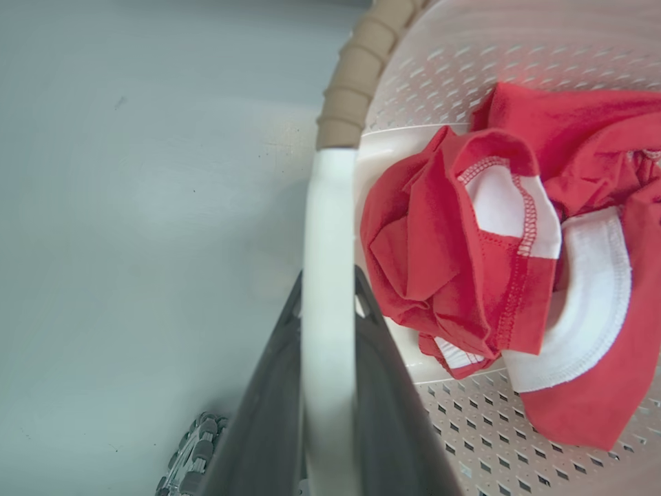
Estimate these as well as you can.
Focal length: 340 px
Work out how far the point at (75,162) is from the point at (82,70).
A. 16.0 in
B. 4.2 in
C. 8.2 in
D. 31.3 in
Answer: B
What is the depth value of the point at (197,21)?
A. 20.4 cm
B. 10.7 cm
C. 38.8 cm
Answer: C
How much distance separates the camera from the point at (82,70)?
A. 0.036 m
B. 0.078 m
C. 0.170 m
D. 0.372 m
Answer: D
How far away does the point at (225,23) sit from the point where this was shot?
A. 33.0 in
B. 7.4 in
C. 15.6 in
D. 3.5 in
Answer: C
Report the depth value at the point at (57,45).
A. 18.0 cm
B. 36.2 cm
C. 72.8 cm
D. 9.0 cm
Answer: B
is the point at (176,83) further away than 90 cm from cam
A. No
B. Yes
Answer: A
